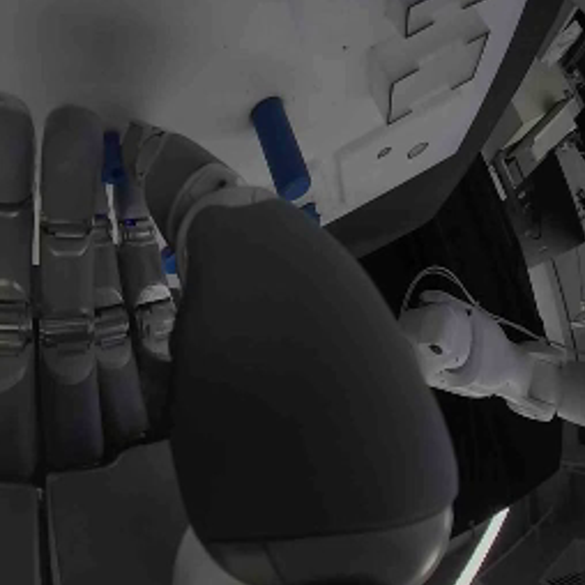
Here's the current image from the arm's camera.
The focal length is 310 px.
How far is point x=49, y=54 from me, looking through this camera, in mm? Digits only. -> 61
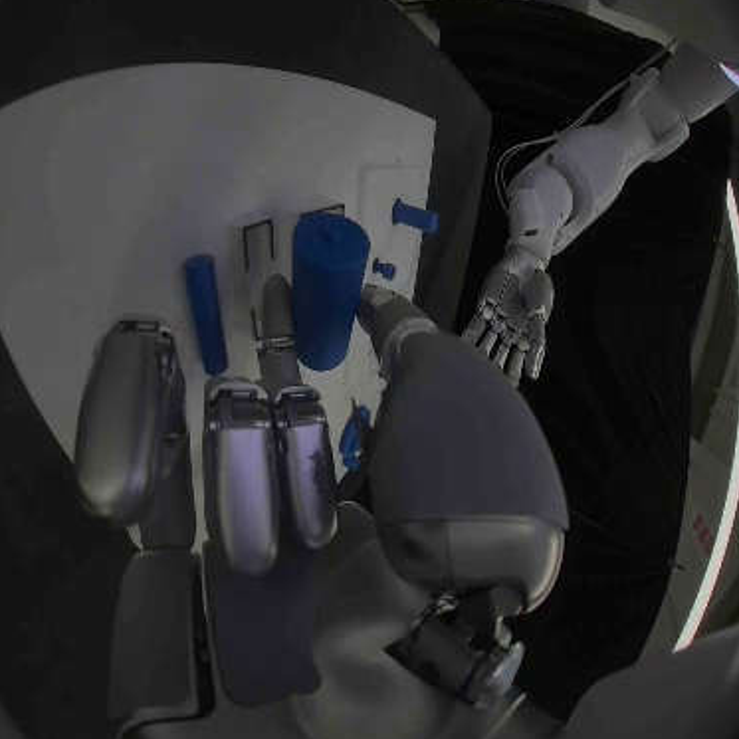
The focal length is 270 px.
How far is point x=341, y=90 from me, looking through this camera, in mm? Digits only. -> 147
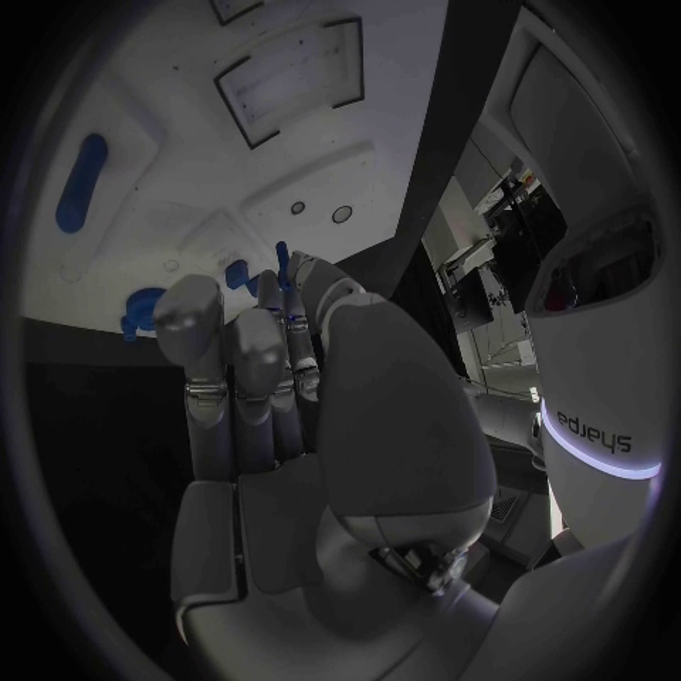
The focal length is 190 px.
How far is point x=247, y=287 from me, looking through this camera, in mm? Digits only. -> 214
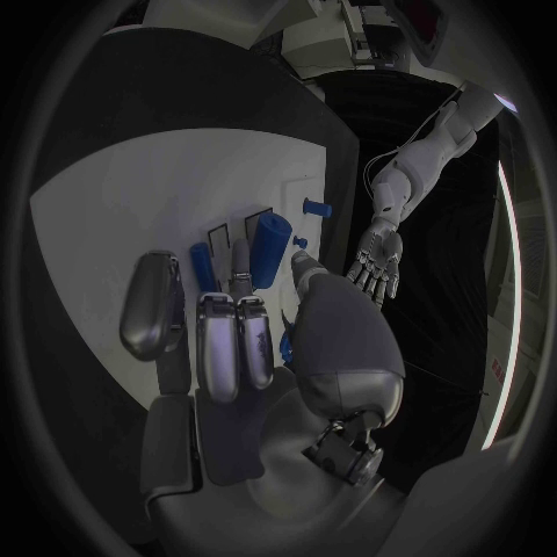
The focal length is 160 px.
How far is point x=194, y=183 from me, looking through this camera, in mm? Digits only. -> 107
